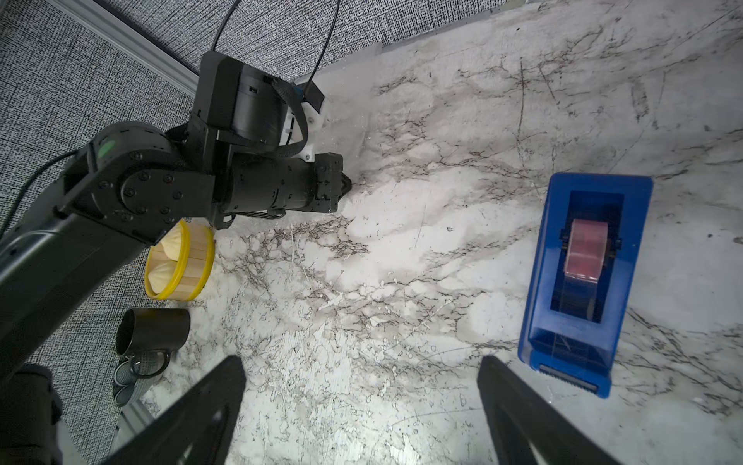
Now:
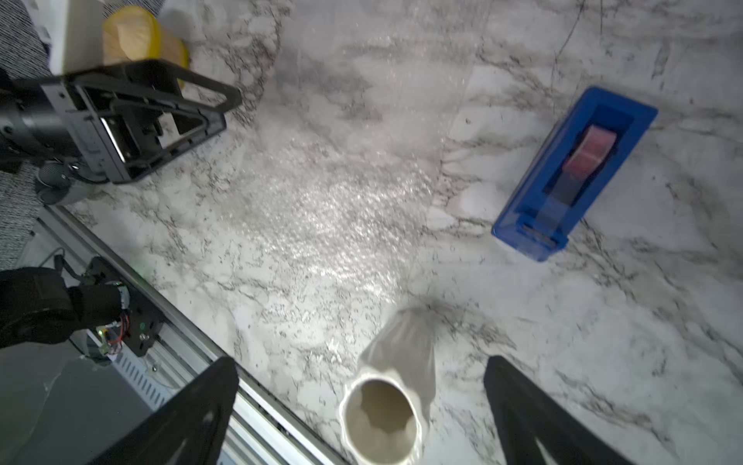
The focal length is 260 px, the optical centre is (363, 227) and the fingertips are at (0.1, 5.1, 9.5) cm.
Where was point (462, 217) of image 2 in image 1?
[479, 343]
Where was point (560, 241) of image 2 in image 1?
[604, 370]
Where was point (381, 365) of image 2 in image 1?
out of view
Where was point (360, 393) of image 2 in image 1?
out of view
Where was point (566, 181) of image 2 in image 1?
[574, 291]
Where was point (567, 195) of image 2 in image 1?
[583, 307]
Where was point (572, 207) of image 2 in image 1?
[599, 320]
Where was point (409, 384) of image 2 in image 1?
out of view
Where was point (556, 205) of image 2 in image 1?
[575, 322]
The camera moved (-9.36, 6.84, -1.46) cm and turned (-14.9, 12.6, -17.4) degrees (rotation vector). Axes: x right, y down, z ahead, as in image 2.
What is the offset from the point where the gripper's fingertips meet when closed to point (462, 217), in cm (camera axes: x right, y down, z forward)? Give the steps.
Same point in image 1: (479, 343)
Lens distortion: small
With the camera's turn undone = (479, 343) rotated by (14.9, -12.6, 17.4) degrees = (385, 282)
Shift in x = 385 − 462 = -77 px
Pixels from centre = 385 − 363 = 22 px
Depth = (focal length × move right − pixels from centre × move ahead) ÷ shift = (260 × (-9.36) − 22 × (-1.46)) ÷ (-77) = (-2433.6 − (-32.12)) ÷ (-77) = -2401.48 ÷ (-77) = 31.2 cm
Right of the camera = (x − centre x) × depth ÷ focal length = (462 − 363) × 31.2 ÷ 260 = 11.9 cm
Down from the camera = (y − centre y) × depth ÷ focal length = (217 − 227) × 31.2 ÷ 260 = -1.2 cm
Offset = (right, down, depth) − fingertips = (11.9, -1.2, 31.2) − (0.1, 5.1, 9.5) = (11.8, -6.3, 21.7) cm
Between the fingers? no
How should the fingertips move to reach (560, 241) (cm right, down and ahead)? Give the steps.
Same point in image 1: (604, 370)
Lens distortion: small
With the camera's turn undone = (604, 370) rotated by (14.9, -12.6, 17.4) degrees = (466, 321)
Shift in x = 466 − 560 = -94 px
Pixels from centre = 466 − 363 = 103 px
Depth = (focal length × move right − pixels from centre × move ahead) ÷ shift = (260 × (-9.36) − 103 × (-1.46)) ÷ (-94) = (-2433.6 − (-150.38)) ÷ (-94) = -2283.22 ÷ (-94) = 24.3 cm
Right of the camera = (x − centre x) × depth ÷ focal length = (560 − 363) × 24.3 ÷ 260 = 18.4 cm
Down from the camera = (y − centre y) × depth ÷ focal length = (241 − 227) × 24.3 ÷ 260 = 1.3 cm
Offset = (right, down, depth) − fingertips = (18.4, 1.3, 24.3) − (0.1, 5.1, 9.5) = (18.3, -3.8, 14.8) cm
Between the fingers? no
